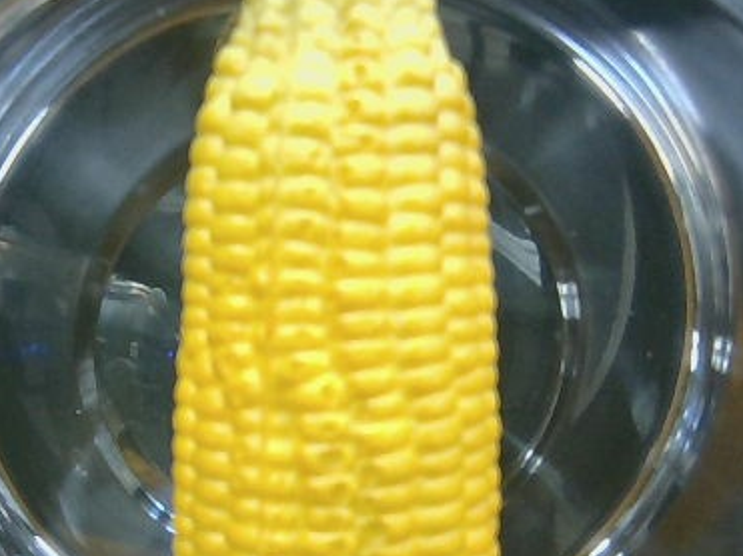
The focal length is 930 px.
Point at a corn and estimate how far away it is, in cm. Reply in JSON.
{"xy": [339, 429], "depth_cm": 11.7}
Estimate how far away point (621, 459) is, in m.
0.248
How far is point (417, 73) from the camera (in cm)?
11.2
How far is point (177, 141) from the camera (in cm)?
22.9
